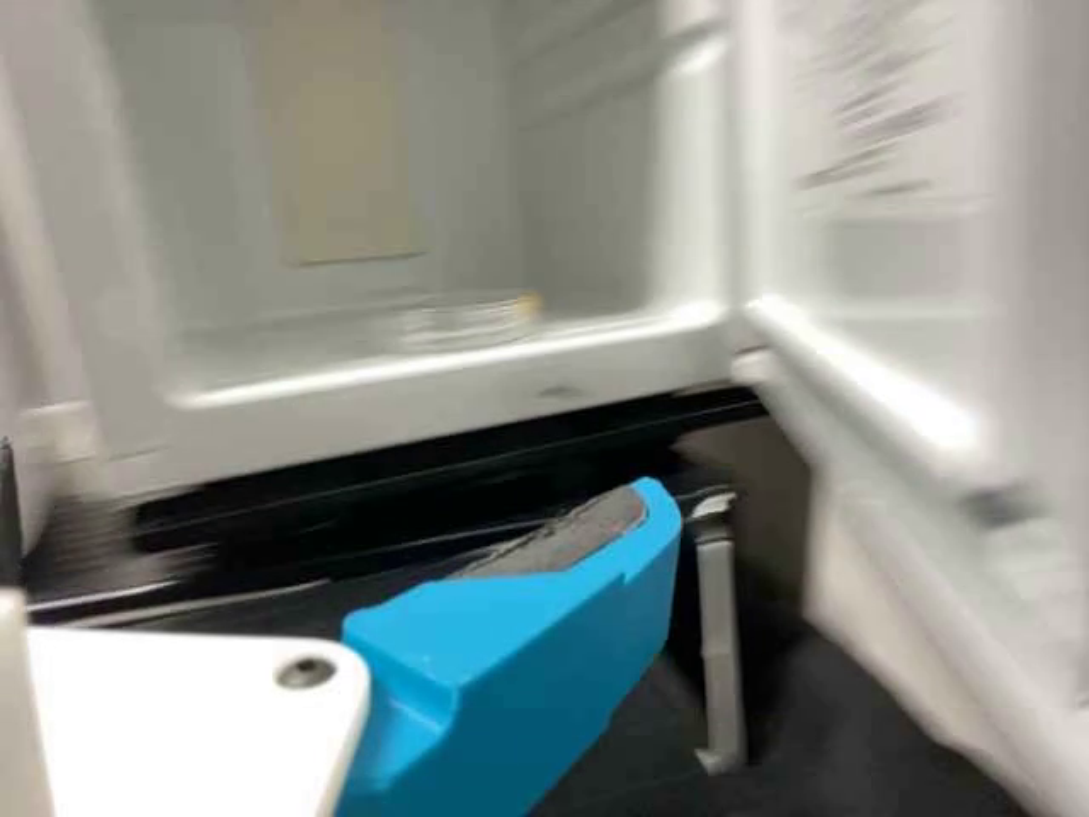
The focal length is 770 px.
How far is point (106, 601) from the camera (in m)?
0.318
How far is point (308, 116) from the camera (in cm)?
55.1
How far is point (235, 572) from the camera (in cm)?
32.6
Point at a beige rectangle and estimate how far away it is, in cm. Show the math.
Location: (319, 51)
Endpoints: (267, 137), (395, 116)
Size in pixels = √((395 − 267)² + (137 − 116)²) = 130 px
True size ≈ 9.2 cm
Distance from the camera = focal length × true size / size in pixels = 770 × 9.2 / 130 = 54.5 cm
